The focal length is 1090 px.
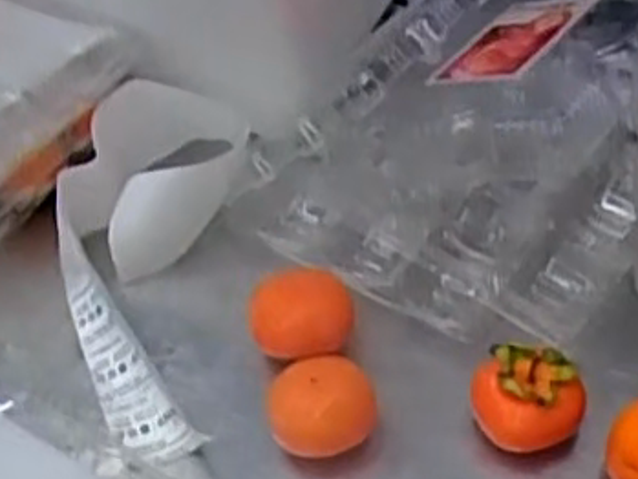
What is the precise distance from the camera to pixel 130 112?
2.269ft

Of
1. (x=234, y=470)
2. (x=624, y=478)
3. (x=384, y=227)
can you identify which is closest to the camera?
(x=624, y=478)

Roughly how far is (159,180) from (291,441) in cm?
17.3

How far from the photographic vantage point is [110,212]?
649 millimetres

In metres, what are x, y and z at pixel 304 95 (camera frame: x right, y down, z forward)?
(-0.009, -0.090, 0.696)

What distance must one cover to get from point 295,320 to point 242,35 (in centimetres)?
18.5

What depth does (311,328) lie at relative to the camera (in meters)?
0.568

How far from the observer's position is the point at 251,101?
710 mm

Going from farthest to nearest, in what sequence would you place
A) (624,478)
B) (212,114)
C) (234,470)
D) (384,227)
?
(212,114)
(384,227)
(234,470)
(624,478)

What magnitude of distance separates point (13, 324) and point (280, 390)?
18.0 cm

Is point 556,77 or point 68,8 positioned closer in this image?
point 556,77

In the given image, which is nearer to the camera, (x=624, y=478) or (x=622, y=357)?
(x=624, y=478)

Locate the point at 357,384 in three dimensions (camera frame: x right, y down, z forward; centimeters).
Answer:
(1.9, 7.1, 52.9)

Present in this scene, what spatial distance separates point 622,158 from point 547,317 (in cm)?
13.0

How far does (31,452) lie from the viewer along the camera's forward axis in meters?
0.491

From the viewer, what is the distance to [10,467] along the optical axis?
49.1 cm

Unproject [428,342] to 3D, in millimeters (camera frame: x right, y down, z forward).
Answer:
(61, 57, 599)

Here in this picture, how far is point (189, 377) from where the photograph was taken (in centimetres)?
58.8

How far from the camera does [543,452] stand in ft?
1.769

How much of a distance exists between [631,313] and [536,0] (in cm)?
18.4

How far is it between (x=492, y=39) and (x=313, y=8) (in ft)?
0.366

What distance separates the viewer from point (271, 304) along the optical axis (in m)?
0.581

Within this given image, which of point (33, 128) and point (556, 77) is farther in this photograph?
point (33, 128)
